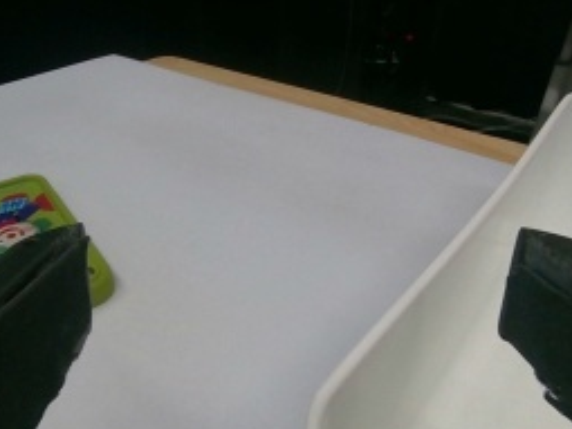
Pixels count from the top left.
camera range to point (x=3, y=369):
61 mm
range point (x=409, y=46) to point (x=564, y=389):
2105 mm
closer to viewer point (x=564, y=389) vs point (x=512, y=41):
point (x=564, y=389)
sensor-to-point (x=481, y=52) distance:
2069 mm
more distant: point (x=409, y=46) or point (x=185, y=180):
point (x=409, y=46)
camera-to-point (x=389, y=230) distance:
325 mm
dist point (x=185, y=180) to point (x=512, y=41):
1994 mm
